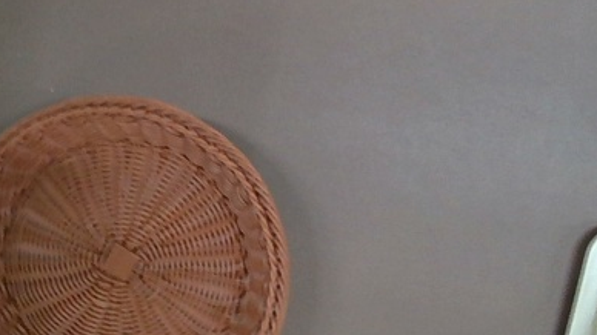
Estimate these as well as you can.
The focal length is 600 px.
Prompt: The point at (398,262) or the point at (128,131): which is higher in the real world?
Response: point at (128,131)

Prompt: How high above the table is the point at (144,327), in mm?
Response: 16

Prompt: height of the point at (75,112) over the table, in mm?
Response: 55

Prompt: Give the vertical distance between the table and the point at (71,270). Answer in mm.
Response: 16

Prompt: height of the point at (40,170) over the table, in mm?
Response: 18

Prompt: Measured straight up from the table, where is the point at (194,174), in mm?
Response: 17

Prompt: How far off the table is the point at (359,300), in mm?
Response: 0

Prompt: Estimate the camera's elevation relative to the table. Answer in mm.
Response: 541

